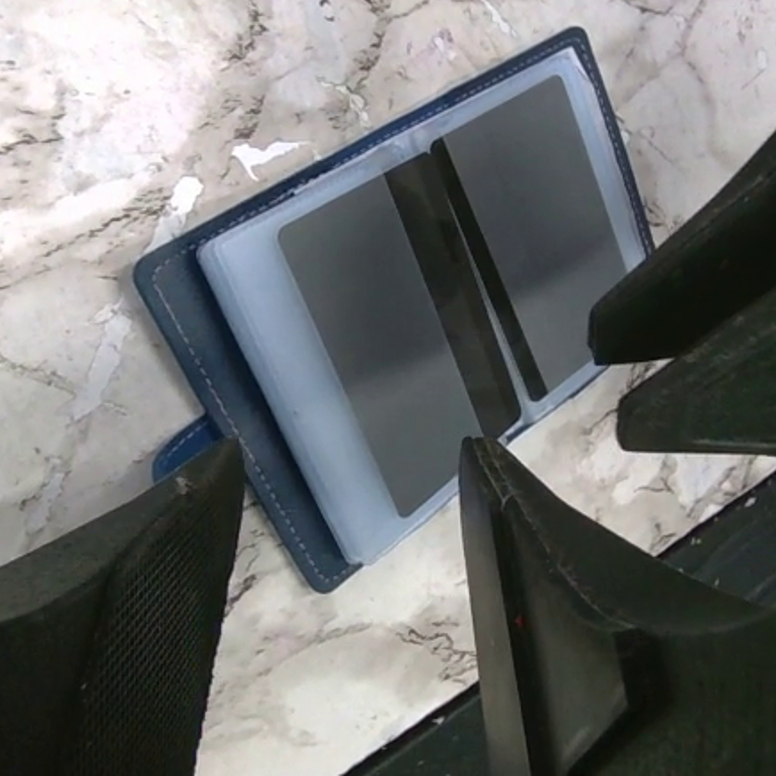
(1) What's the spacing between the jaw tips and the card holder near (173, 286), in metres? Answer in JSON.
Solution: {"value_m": 0.07}
